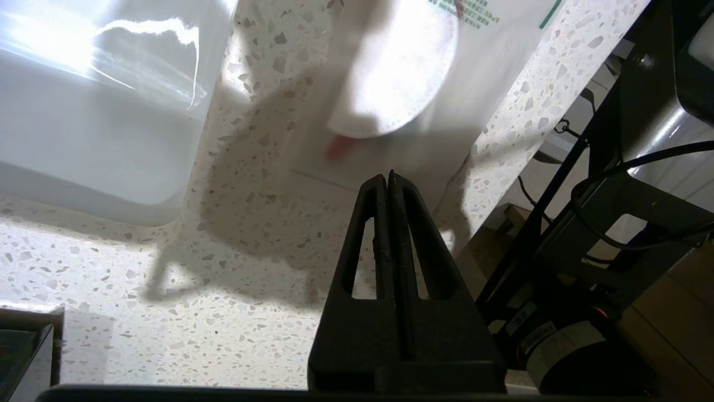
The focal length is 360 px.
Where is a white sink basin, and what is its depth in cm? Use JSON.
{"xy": [83, 139], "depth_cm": 15.4}
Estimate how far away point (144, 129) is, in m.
0.170
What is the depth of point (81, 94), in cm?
16.8
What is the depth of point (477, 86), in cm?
13.2
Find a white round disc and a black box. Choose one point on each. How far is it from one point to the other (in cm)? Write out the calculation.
White round disc: pixel (399, 72), depth ≈ 12.6 cm
Black box: pixel (22, 357), depth ≈ 14.4 cm
Difference across the image ≈ 18.3 cm
Depth difference = 14.4 − 12.6 = 1.8 cm
Straight-line distance = √(difference across the image² + depth difference²) = √(18.3² + 1.8²) = 18.4 cm
